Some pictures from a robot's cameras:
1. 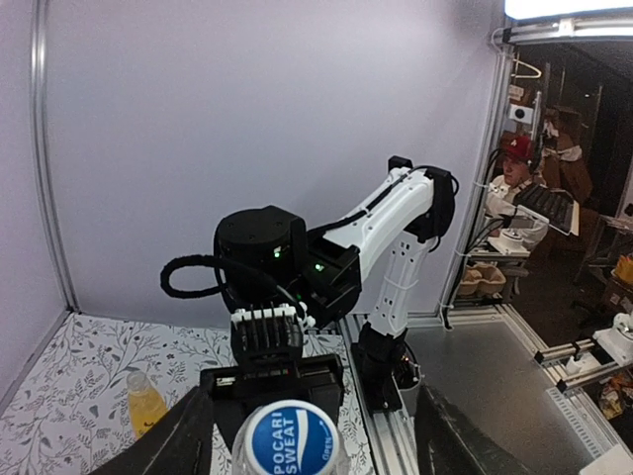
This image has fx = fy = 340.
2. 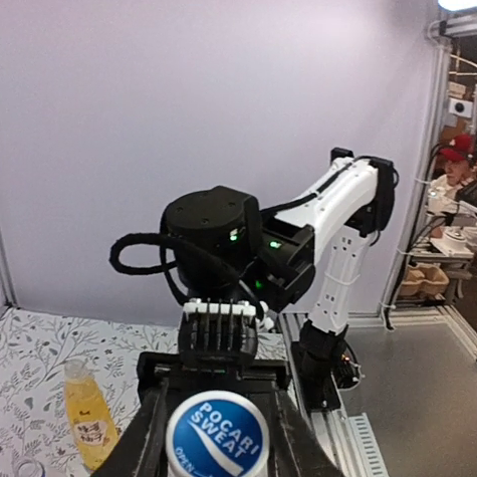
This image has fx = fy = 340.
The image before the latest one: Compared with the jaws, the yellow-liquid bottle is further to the left in the image.
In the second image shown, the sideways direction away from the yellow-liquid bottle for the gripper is right.
